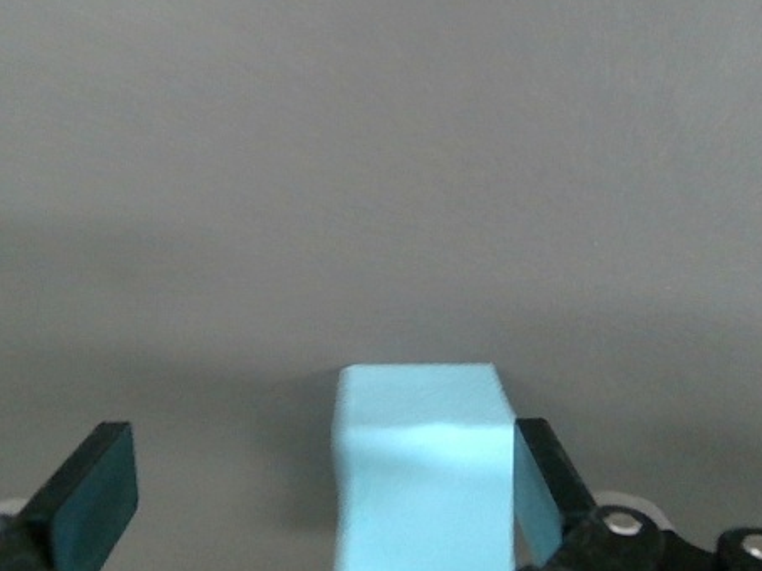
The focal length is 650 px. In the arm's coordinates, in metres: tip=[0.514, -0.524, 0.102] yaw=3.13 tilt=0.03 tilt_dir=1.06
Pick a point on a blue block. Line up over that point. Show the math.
Blue block: at (418, 479)
Where the gripper would land: (346, 337)
Error right in the picture ~ 0.025 m
Error up in the picture ~ -0.030 m
Picture right, in the arm's axes = (cos(yaw), sin(yaw)) = (cos(3.13), sin(3.13)) = (-1.000, 0.012)
Picture up, in the arm's axes = (-sin(yaw), cos(yaw)) = (-0.012, -1.000)
Move = error right * picture right + error up * picture up = 0.025 * (-1.000, 0.012) + (-0.030) * (-0.012, -1.000) = (-0.025, 0.030) m
Goal = tip + move = (0.514, -0.524) + (-0.025, 0.030) = (0.489, -0.494) m
Distance to move = sqrt((-0.025)**2 + 0.030**2) = 0.039 m
Lined up before moving (within 0.02 m)? 0.039 >= 0.02, so no
